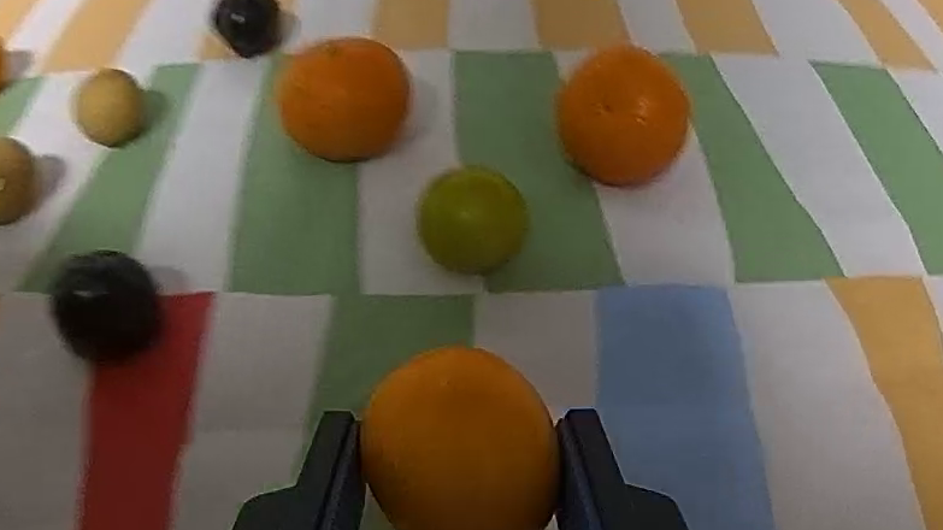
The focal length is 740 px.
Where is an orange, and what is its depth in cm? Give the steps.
Location: (463, 452)
Endpoints: (361, 455), (558, 455)
Apparent size = 558 - 361 = 197 px
Physical size ≈ 2.9 cm
Depth = focal length × physical size / apparent size = 740 × 2.9 / 197 = 10.9 cm
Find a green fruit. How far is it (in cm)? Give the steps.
Location: (472, 221)
Endpoints: (417, 215), (529, 227)
Apparent size = √((529 - 417)² + (227 - 215)²) = 113 px
Physical size ≈ 3.0 cm
Depth = focal length × physical size / apparent size = 740 × 3.0 / 113 = 19.6 cm
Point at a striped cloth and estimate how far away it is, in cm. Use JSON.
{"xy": [929, 188], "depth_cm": 22.8}
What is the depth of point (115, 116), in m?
0.230
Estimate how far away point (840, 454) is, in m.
0.161
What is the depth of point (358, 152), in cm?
22.5
